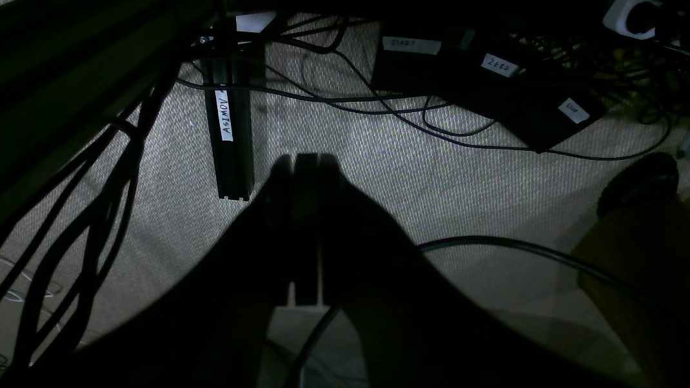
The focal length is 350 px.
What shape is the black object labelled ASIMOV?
It is a long, narrow rectangular bar.
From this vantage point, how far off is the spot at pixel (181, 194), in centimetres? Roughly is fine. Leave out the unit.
72
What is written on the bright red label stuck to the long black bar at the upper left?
The label is white rather than red, and it reads ASIMOV.
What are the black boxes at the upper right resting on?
A greyish woven-looking surface
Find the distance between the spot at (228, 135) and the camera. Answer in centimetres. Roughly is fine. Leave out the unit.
59
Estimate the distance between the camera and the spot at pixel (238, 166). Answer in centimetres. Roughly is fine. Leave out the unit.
62
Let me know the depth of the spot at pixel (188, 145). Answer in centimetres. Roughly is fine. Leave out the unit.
65
